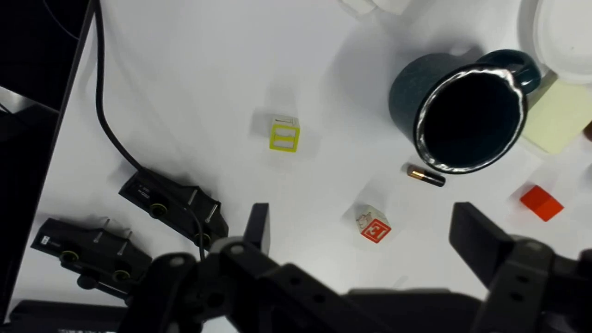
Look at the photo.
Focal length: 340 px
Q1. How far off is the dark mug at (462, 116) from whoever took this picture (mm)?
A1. About 358 millimetres

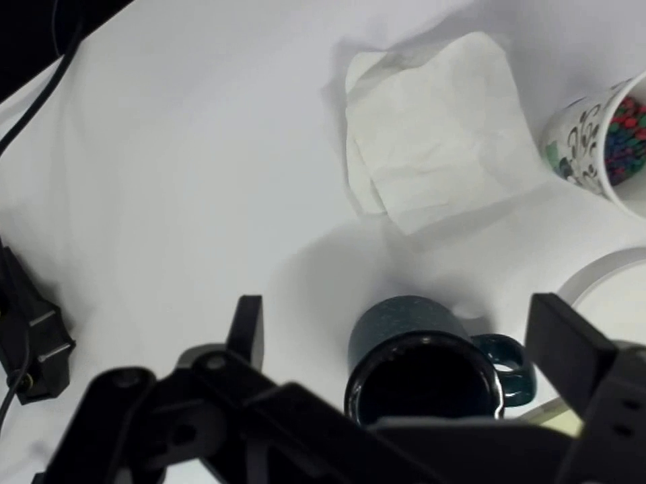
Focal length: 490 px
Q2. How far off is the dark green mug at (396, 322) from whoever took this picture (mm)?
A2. About 338 millimetres

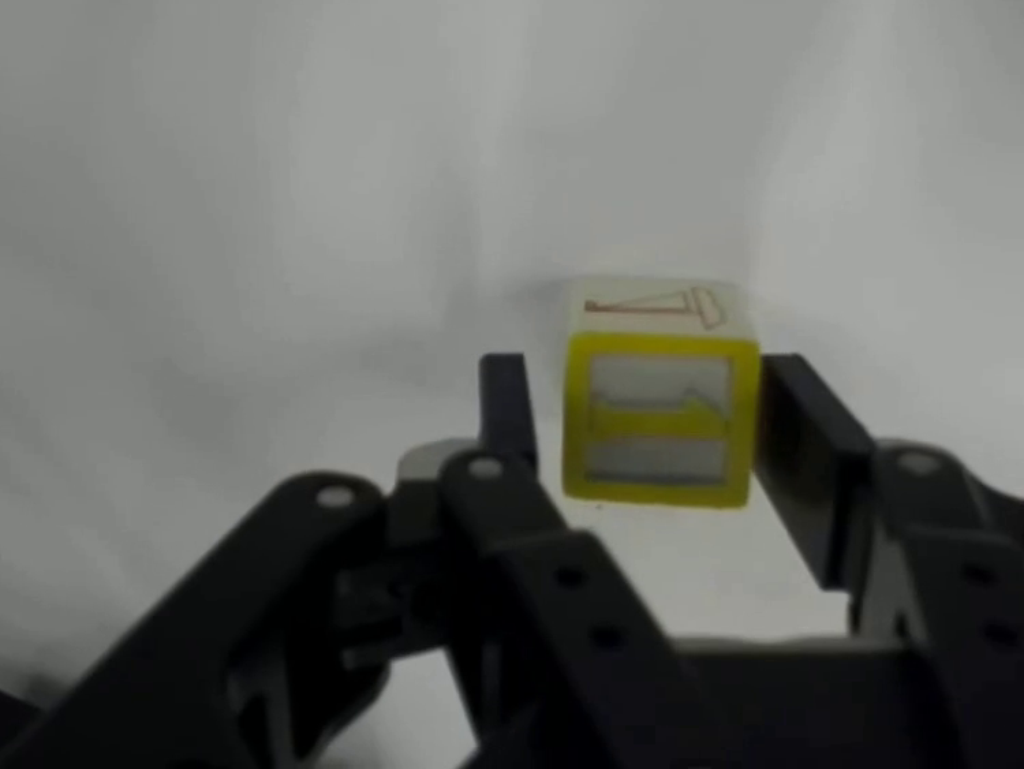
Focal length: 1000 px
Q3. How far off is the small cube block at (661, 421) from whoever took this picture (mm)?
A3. About 158 millimetres

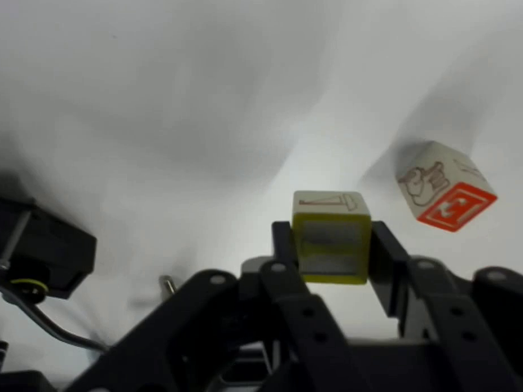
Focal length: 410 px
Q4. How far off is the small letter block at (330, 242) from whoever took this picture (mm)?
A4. About 160 millimetres

